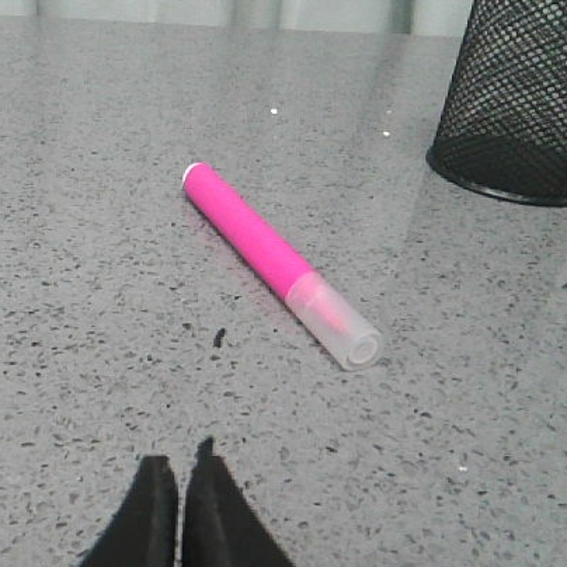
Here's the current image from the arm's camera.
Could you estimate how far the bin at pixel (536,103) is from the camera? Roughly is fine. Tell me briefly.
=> Roughly 31 cm.
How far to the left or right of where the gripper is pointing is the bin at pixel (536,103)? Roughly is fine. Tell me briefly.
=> 16 cm to the right.
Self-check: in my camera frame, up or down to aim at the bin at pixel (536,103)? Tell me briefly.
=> Needs to go up.
